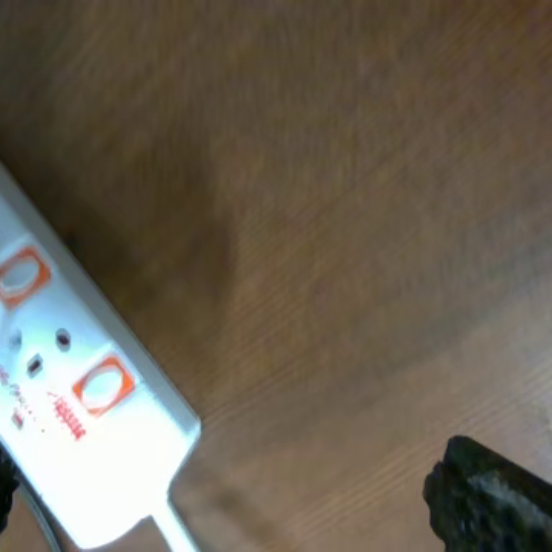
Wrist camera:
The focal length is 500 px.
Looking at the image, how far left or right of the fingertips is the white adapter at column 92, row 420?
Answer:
2.0 inches left
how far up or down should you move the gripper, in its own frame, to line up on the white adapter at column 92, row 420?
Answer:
2.3 inches down
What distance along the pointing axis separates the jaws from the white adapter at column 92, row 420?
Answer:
Approx. 3.1 inches
